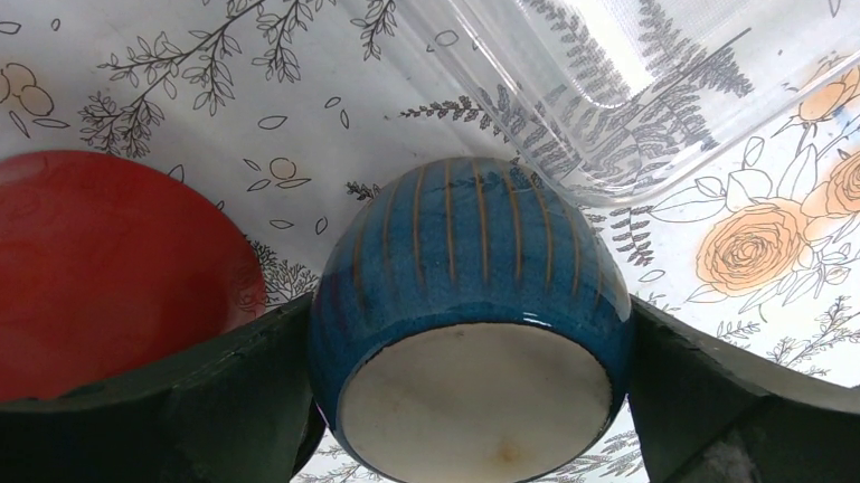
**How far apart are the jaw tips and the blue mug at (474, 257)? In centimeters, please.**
4.9 cm

